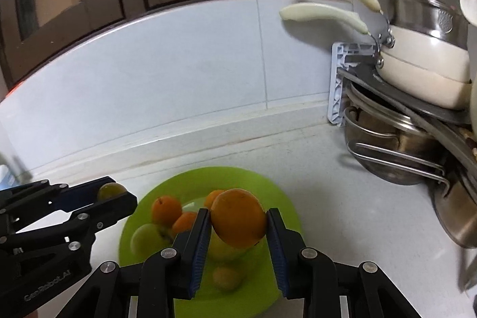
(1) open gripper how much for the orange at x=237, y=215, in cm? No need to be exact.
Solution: 3 cm
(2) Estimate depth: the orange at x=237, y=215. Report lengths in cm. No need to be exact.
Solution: 10 cm
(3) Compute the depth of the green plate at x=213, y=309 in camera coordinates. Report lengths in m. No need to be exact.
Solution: 0.16 m
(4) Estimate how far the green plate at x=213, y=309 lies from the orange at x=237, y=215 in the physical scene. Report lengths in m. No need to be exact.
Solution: 0.13 m
